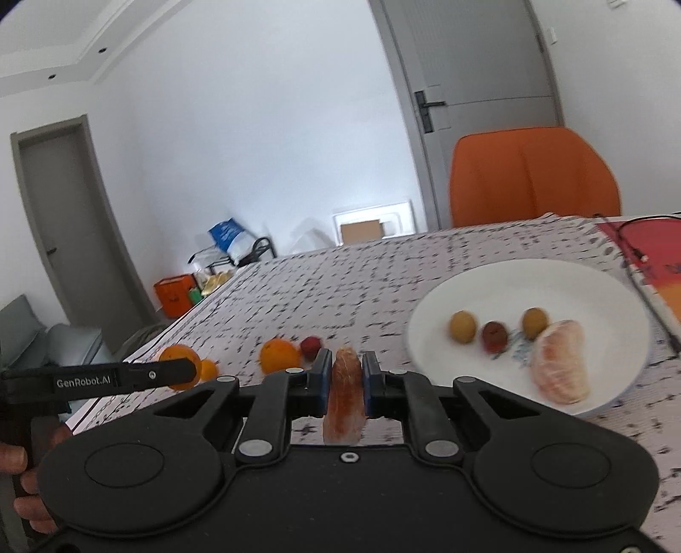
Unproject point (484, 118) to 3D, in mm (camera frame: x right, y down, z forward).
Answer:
(694, -842, 1387)

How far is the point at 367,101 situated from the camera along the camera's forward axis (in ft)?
4.951

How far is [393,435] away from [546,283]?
204mm

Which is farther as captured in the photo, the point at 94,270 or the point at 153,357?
the point at 94,270

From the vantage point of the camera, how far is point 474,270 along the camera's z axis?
0.305 meters

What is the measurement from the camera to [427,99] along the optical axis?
1.418 m

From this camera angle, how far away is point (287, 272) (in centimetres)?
55.6

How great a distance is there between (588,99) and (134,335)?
3.450 metres

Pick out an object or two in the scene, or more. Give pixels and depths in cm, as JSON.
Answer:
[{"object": "white plate", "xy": [430, 317], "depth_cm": 27.0}]

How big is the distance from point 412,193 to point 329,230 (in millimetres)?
550

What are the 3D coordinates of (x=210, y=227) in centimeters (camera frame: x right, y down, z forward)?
(-100.2, -39.0, 211.7)

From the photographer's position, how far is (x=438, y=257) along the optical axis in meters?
0.438

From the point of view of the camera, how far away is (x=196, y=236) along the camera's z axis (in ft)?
7.153

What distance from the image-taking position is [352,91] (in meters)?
1.498

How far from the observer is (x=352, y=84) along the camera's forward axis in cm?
147.7

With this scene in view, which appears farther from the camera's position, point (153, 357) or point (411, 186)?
point (411, 186)

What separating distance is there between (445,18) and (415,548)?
73.71 inches
